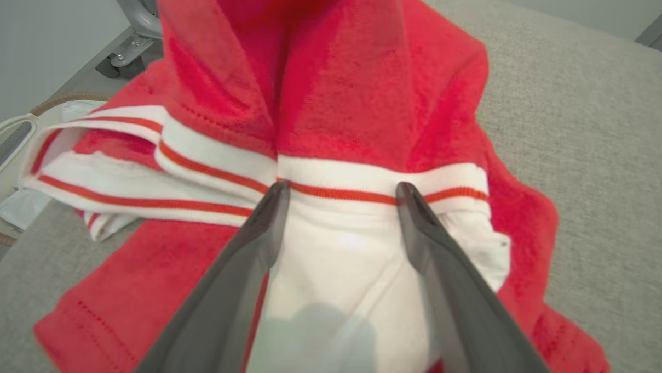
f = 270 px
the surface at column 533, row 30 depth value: 194 millimetres.
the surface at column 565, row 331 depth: 89 millimetres.
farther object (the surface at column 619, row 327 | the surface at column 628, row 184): The surface at column 628, row 184.
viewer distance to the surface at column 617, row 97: 157 millimetres.
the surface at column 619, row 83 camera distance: 165 millimetres.
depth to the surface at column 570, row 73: 168 millimetres.
